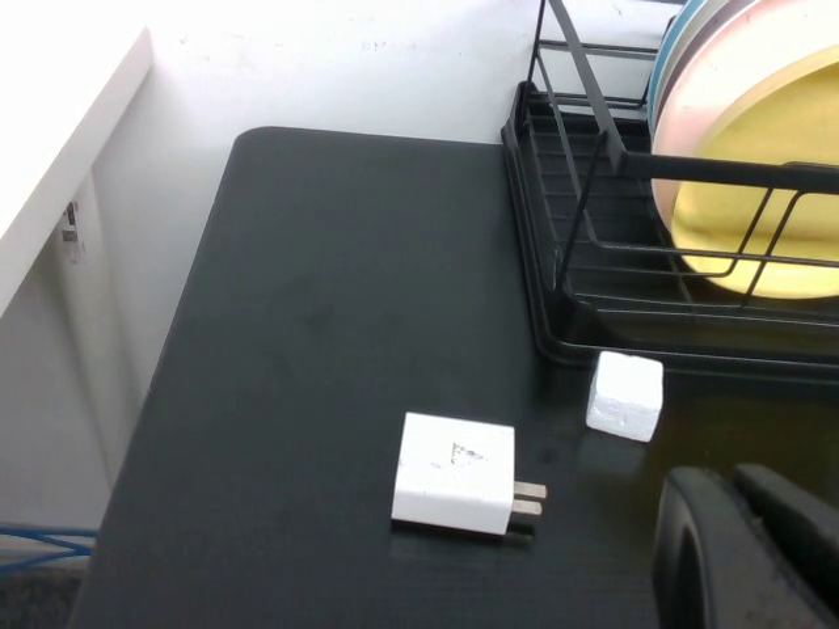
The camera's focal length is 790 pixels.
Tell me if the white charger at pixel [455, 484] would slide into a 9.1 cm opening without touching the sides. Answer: yes
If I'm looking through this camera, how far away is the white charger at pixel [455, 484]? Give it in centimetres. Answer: I'd estimate 35.6 cm.
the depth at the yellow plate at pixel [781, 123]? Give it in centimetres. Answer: Roughly 48.1 cm from the viewpoint.
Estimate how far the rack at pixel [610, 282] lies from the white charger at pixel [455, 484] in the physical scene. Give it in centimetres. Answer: I'd say 22.4 cm.
